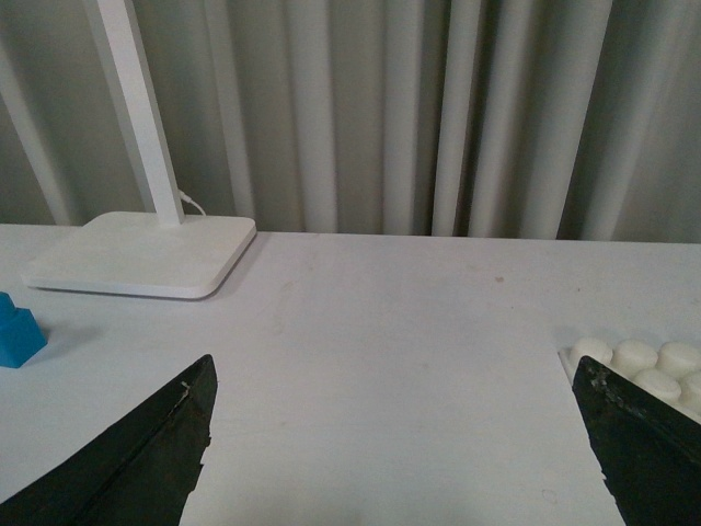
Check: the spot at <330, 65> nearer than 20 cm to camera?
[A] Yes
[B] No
B
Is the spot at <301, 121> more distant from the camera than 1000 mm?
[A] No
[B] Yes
A
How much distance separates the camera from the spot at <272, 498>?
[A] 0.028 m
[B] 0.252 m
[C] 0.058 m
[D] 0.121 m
B
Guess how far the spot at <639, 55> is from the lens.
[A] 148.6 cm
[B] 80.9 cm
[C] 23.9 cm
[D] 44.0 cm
D
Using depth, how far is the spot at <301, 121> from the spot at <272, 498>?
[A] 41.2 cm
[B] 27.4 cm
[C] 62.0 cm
A
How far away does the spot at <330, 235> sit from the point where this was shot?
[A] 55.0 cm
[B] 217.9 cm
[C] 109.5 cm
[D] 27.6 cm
A
